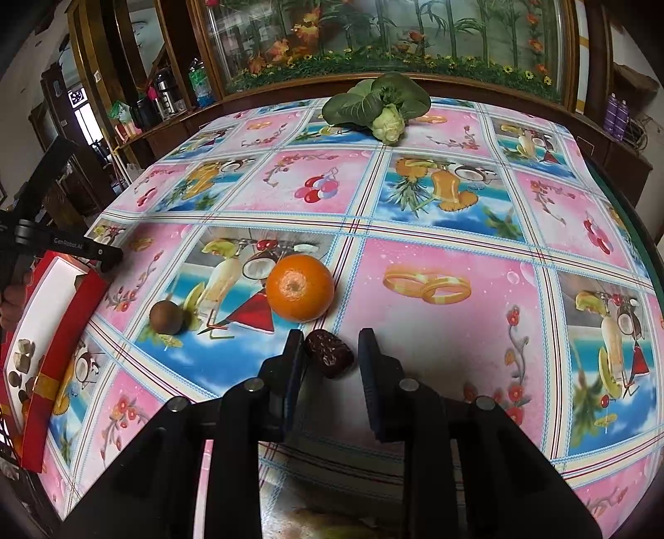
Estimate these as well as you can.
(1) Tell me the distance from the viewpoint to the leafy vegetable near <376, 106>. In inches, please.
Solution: The depth is 9.9 in.
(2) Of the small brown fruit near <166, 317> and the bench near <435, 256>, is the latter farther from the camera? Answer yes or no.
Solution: Yes.
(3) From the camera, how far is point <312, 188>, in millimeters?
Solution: Depth: 230 mm.
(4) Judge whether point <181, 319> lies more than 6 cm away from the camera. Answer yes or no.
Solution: Yes.
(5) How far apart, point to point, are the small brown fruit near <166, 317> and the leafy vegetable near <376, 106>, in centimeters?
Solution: My estimate is 29.8 cm.
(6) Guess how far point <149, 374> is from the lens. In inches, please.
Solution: 5.1 in from the camera.
